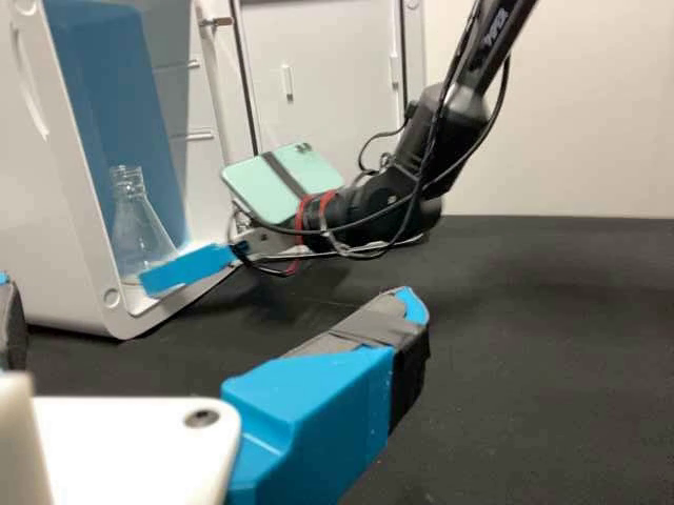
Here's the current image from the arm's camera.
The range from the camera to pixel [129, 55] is 62.0 cm.
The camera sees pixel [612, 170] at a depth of 72.0 cm.
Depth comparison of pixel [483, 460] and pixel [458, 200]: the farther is pixel [458, 200].
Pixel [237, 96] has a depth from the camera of 61.2 cm.
